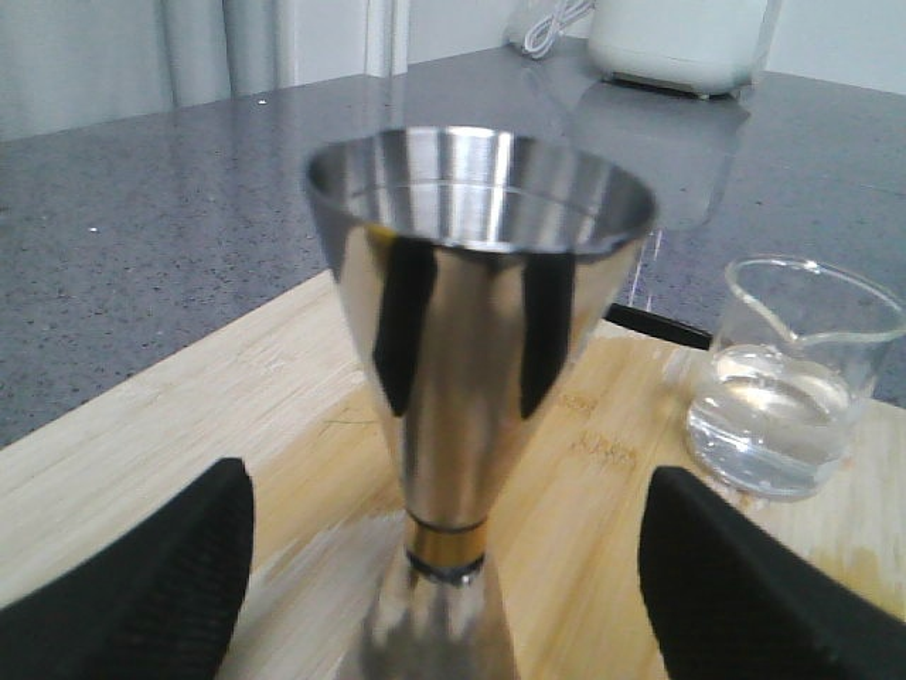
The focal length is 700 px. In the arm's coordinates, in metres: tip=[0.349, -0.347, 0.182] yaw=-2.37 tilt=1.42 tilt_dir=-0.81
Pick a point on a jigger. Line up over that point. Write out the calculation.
Jigger: pixel (483, 247)
Going straight down, the gripper lands at: (446, 547)
Gap right in the picture ≈ -0.003 m
Gap up in the picture ≈ -0.017 m, after correcting for the viewing angle (in raw pixels, the point is above the landing spot)
Picture right, in the arm's axes = (cos(yaw), sin(yaw)) = (cos(-2.37), sin(-2.37)) = (-0.717, -0.697)
Picture up, in the arm's axes = (-sin(yaw), cos(yaw)) = (0.697, -0.717)
Move = gap right * picture right + gap up * picture up = -0.003 * (-0.717, -0.697) + (-0.017) * (0.697, -0.717) = (-0.010, 0.014) m
New position = tip + move = (0.349, -0.347) + (-0.010, 0.014) = (0.339, -0.333) m
Length of the move = sqrt((-0.010)^2 + 0.014^2) = 0.017 m
Lined up already (within 0.02 m)? 0.017 < 0.02, so yes
